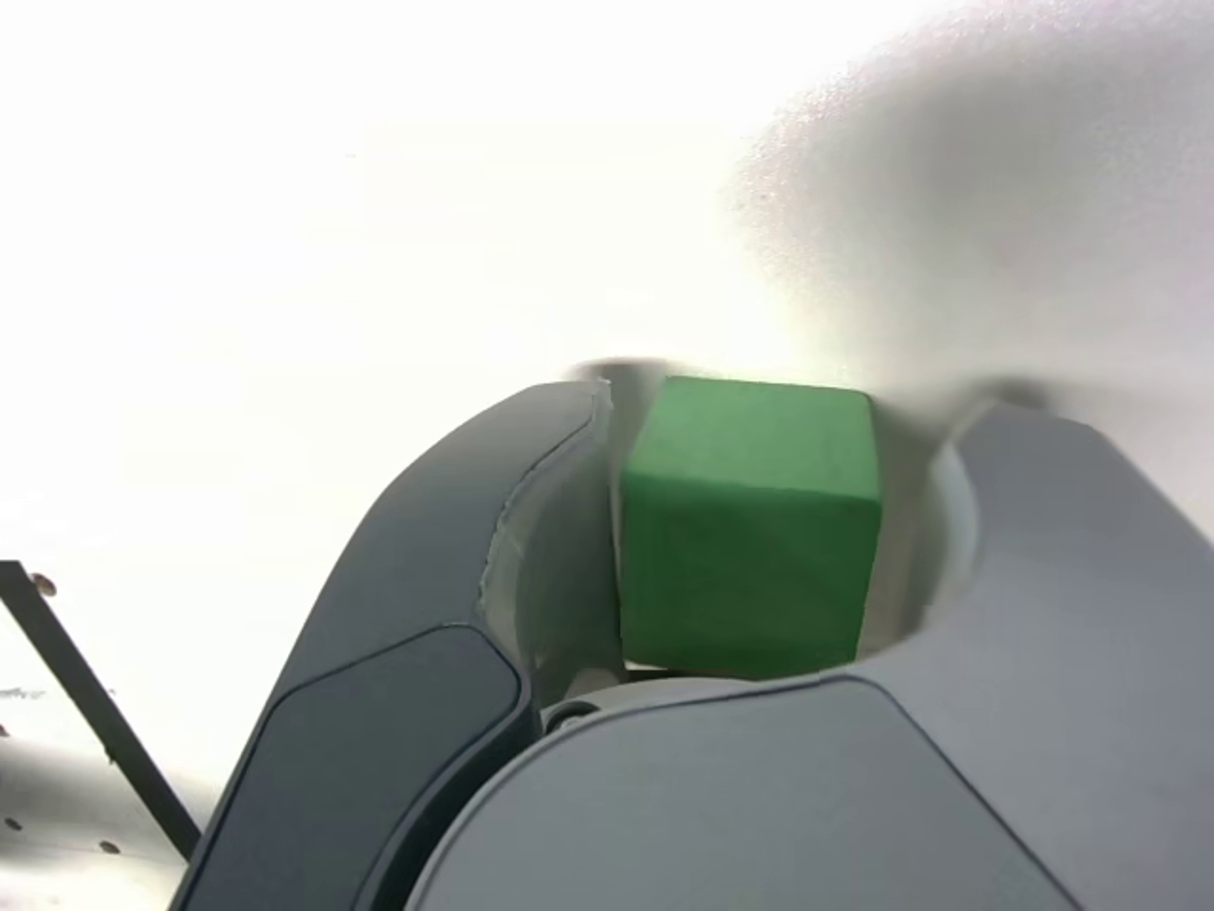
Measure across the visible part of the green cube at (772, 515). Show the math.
True span ≈ 4.1 cm
Edge pixels: (614, 528), (883, 506)
Span in pixels = √((883 − 614)² + (528 − 506)²) = 270 px
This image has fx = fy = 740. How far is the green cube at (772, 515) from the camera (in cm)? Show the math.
Depth = focal length × true span ÷ span in pixels = 740 × 4.1 ÷ 270 = 11.2 cm
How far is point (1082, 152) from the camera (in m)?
0.11
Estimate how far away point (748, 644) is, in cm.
12.2
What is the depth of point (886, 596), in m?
0.16
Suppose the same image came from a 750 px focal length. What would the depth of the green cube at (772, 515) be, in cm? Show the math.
Depth = focal length × true span ÷ span in pixels = 750 × 4.1 ÷ 270 = 11.4 cm
